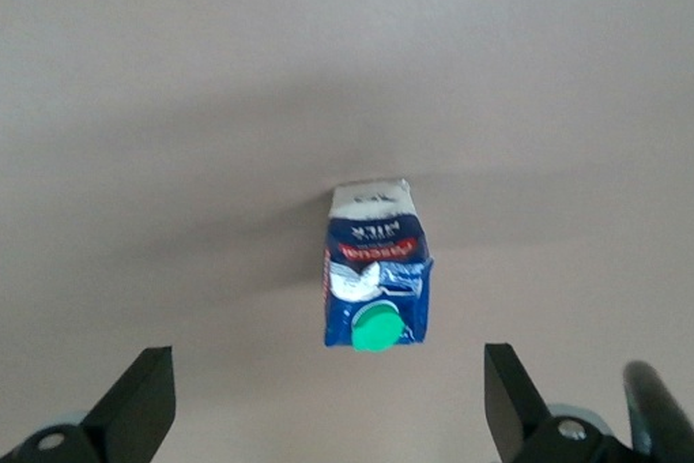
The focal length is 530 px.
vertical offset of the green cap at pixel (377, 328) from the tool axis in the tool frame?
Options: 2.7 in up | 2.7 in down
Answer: 2.7 in down
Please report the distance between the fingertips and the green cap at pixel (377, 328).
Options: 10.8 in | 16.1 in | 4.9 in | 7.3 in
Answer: 7.3 in
